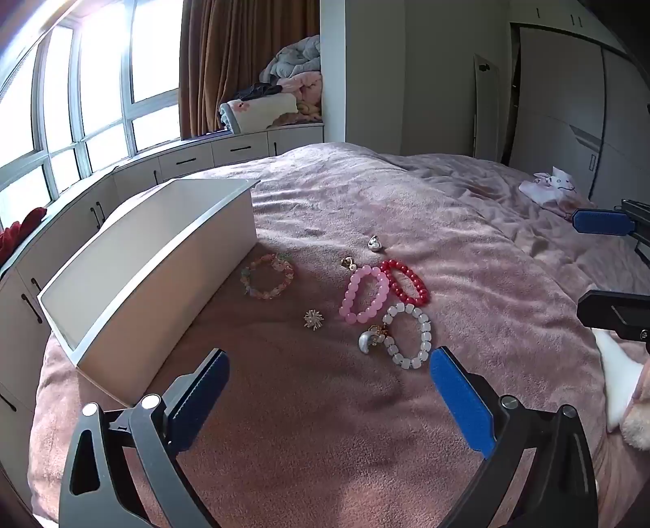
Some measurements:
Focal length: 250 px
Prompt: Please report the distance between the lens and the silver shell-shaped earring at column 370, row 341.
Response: around 24.0 cm

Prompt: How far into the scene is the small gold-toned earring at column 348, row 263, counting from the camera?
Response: around 32.4 cm

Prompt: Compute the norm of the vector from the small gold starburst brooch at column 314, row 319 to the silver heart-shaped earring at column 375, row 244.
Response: around 15.0 cm

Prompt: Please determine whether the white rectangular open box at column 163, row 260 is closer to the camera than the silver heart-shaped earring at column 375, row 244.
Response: yep

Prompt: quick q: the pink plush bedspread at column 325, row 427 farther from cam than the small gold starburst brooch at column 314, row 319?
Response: nope

